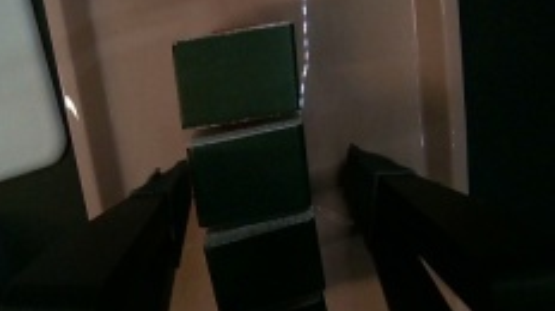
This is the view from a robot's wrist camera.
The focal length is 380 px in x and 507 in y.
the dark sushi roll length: 3.7 centimeters
